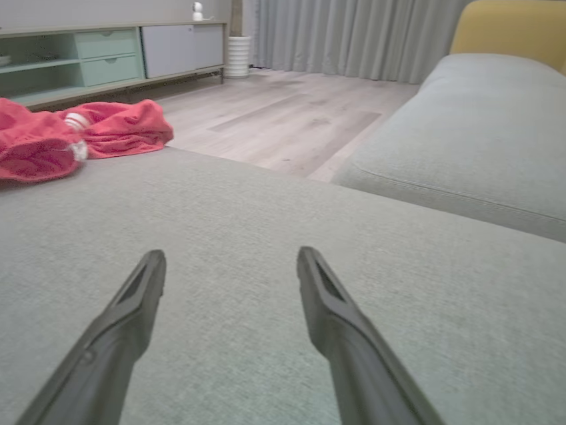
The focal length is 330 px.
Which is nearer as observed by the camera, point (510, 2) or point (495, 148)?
point (495, 148)

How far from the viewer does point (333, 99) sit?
2658 millimetres

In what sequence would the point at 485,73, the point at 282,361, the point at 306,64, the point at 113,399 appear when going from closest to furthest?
the point at 113,399 → the point at 282,361 → the point at 485,73 → the point at 306,64

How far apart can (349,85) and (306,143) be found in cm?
177.2

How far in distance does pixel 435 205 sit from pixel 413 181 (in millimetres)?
46

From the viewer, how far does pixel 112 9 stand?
2223 millimetres

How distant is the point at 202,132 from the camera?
1771 mm

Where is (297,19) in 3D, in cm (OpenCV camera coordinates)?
(13.5, -204.1, 364.9)

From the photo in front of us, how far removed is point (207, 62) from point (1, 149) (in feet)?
9.00

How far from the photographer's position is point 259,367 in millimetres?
169

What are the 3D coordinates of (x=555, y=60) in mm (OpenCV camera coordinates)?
(1622, -910, 2227)

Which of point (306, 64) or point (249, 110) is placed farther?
point (306, 64)

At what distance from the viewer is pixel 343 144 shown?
1.72m

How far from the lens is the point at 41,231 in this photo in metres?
0.26

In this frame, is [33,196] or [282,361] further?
[33,196]

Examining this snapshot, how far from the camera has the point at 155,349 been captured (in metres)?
0.17

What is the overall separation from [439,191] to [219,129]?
1.50 metres

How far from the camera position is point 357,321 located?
0.08 meters

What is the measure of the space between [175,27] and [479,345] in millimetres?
2694

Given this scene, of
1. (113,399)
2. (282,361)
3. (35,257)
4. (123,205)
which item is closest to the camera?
(113,399)

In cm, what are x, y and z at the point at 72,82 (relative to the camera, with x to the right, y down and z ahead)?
(-128.4, -80.7, 186.6)

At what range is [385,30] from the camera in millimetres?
3363
